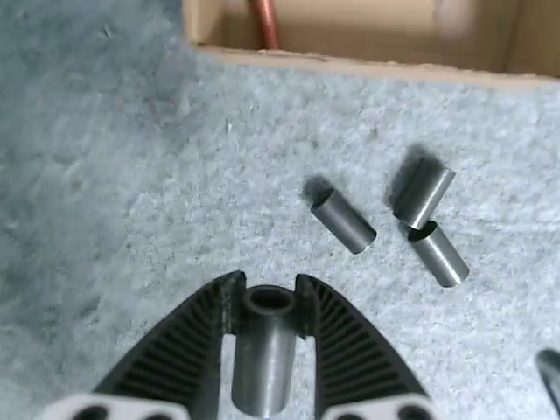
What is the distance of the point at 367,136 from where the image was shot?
0.203 meters

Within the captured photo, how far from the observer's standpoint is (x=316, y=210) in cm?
20.0

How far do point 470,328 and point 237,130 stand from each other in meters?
0.175

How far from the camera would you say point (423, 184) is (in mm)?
196

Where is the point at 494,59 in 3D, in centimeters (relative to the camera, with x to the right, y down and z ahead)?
(9.8, -7.3, 19.0)

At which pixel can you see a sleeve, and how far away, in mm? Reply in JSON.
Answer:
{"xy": [265, 350], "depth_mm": 114}

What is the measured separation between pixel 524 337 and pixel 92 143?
26.5cm

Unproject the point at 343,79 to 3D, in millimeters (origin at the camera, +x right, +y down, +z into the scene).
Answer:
(26, -65, 195)

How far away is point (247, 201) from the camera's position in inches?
8.34

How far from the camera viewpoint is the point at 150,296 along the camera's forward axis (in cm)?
22.6

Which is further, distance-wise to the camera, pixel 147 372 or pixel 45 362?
pixel 45 362

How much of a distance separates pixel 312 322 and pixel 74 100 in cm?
16.7

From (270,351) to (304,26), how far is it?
14.8 centimetres

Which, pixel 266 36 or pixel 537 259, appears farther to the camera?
pixel 537 259

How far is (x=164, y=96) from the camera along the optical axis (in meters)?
0.197

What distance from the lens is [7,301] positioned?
22.7cm

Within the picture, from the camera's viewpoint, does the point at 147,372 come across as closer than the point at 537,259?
Yes

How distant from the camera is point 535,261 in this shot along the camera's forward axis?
221 mm
